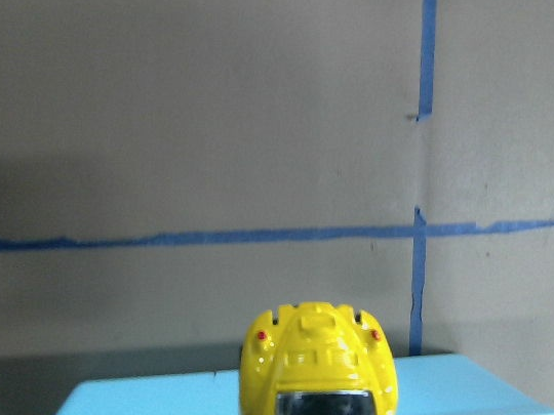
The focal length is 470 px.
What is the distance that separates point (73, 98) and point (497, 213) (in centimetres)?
30.7

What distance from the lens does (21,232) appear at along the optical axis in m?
0.305

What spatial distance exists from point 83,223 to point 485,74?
29.6cm

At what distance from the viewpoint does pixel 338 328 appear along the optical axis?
0.145m

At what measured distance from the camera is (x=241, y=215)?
12.83 inches

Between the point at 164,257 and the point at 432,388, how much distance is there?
20.0cm

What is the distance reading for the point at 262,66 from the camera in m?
0.312

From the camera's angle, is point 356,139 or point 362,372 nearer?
point 362,372

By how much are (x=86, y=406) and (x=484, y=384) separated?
0.262 meters

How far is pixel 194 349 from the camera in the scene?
0.337 m

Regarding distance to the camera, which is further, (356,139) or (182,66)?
(356,139)

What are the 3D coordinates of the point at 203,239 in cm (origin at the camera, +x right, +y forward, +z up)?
(-5.0, 32.4, -2.2)

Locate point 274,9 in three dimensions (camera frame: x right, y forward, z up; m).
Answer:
(-0.002, 0.307, 0.128)

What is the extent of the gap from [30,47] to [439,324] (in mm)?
342

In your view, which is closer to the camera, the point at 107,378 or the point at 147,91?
the point at 147,91

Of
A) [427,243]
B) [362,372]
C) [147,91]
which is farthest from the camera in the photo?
[427,243]

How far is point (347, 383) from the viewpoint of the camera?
135mm

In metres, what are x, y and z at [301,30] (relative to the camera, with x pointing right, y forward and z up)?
(0.016, 0.312, 0.117)

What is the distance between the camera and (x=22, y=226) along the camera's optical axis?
11.99 inches

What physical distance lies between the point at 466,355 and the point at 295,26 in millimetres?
278

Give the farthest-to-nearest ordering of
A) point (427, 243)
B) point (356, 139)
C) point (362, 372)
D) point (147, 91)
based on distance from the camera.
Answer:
point (427, 243)
point (356, 139)
point (147, 91)
point (362, 372)

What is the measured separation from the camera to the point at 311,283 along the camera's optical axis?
34.1cm

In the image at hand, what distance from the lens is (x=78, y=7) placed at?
28.9 centimetres
